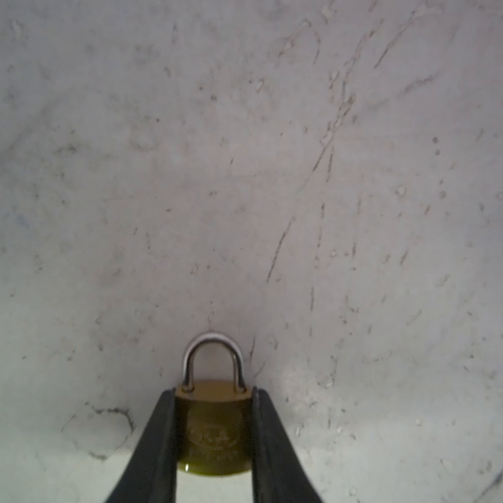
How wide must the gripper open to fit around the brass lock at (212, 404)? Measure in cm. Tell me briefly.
The real-world width of the brass lock at (212, 404) is close to 2.3 centimetres.
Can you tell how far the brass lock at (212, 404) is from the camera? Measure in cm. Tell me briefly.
Seen from the camera, the brass lock at (212, 404) lies at a depth of 8.3 centimetres.
